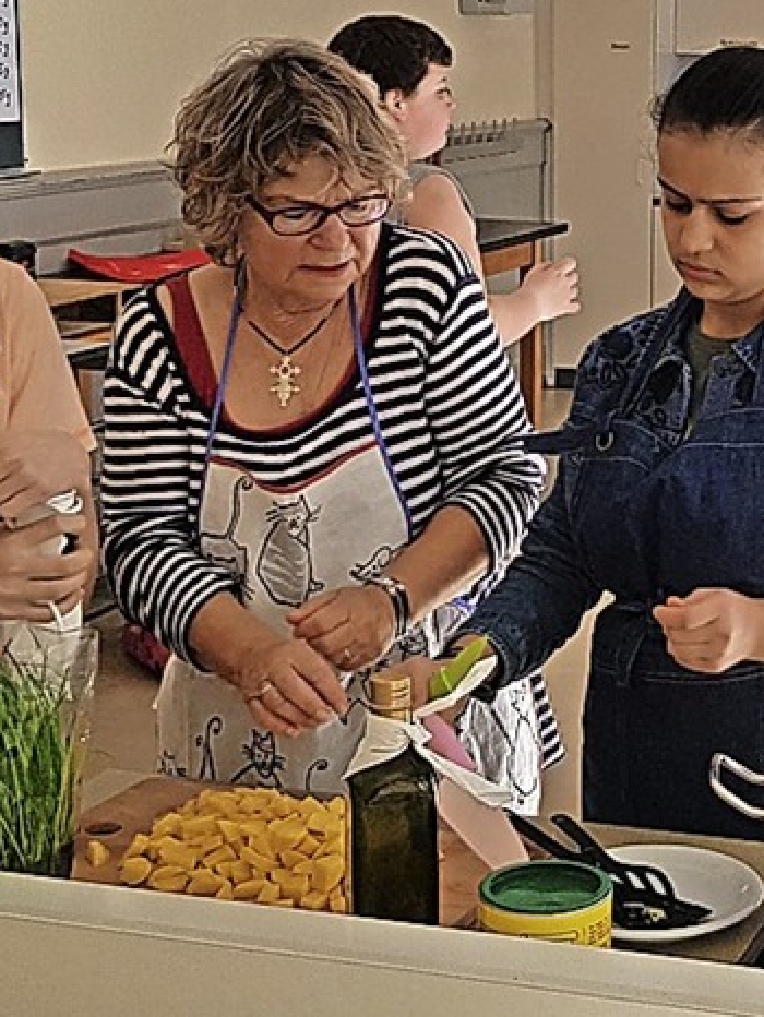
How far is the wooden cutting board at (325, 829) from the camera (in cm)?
172.0
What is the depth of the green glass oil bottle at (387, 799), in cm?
143.9
